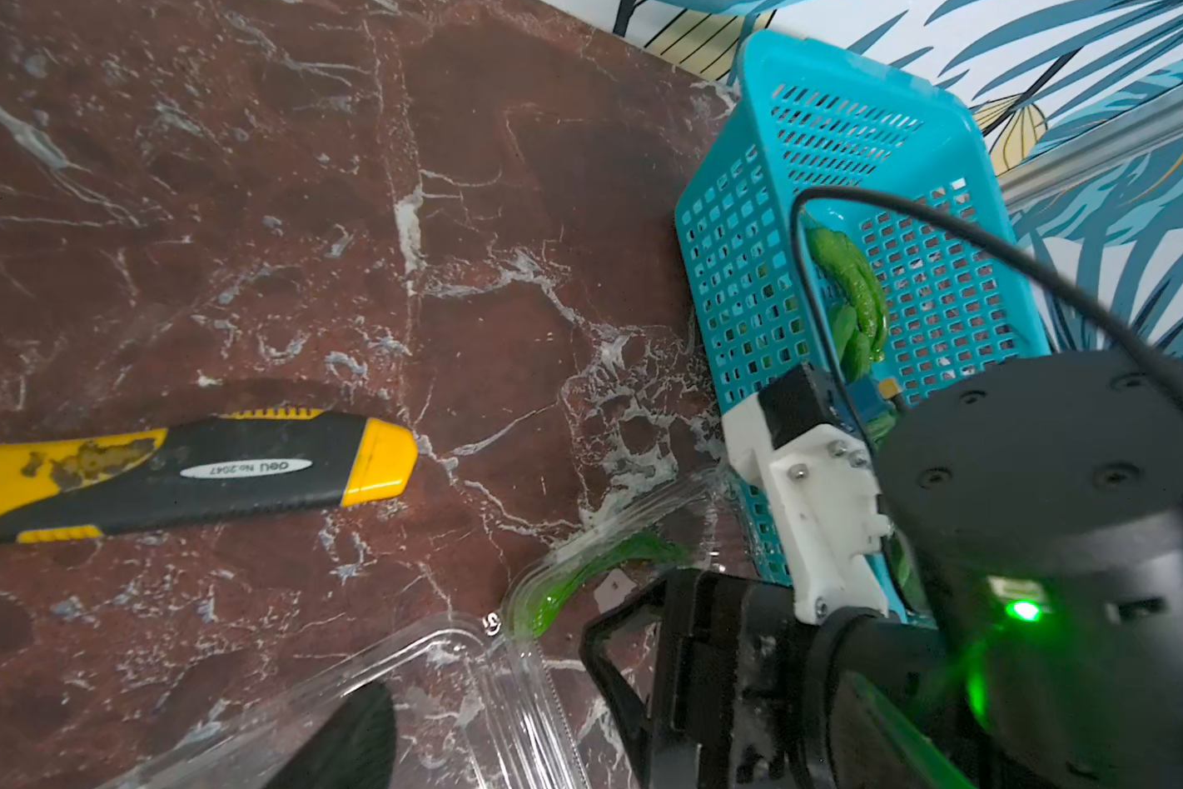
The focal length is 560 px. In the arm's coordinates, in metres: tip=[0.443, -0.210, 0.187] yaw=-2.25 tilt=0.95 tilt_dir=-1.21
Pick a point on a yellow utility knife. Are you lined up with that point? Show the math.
Yellow utility knife: pixel (271, 459)
Going straight down, the gripper lands at: (373, 629)
Error right in the image ≈ -0.047 m
Error up in the image ≈ 0.056 m
Image right, in the arm's axes = (cos(yaw), sin(yaw)) = (cos(-2.25), sin(-2.25)) = (-0.628, -0.778)
Image up, in the arm's axes = (-sin(yaw), cos(yaw)) = (0.778, -0.628)
Move = error right × image right + error up × image up = -0.047 × (-0.628, -0.778) + 0.056 × (0.778, -0.628) = (0.073, 0.001) m
Target = tip + move = (0.443, -0.210) + (0.073, 0.001) = (0.516, -0.209) m
Distance to move = √(0.073² + 0.001²) = 0.073 m
Lined up (within 0.02 m)? 0.073 ≥ 0.02, so no
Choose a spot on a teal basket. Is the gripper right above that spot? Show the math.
Teal basket: pixel (832, 122)
Going straight down, the gripper lands at: (373, 629)
Error right in the image ≈ 0.224 m
Error up in the image ≈ 0.278 m
Image right, in the arm's axes = (cos(yaw), sin(yaw)) = (cos(-2.25), sin(-2.25)) = (-0.628, -0.778)
Image up, in the arm's axes = (-sin(yaw), cos(yaw)) = (0.778, -0.628)
Move = error right × image right + error up × image up = 0.224 × (-0.628, -0.778) + 0.278 × (0.778, -0.628) = (0.076, -0.349) m
Target = tip + move = (0.443, -0.210) + (0.076, -0.349) = (0.519, -0.559) m
Distance to move = √(0.076² + (-0.349)²) = 0.357 m
Lined up (within 0.02 m)? 0.357 ≥ 0.02, so no
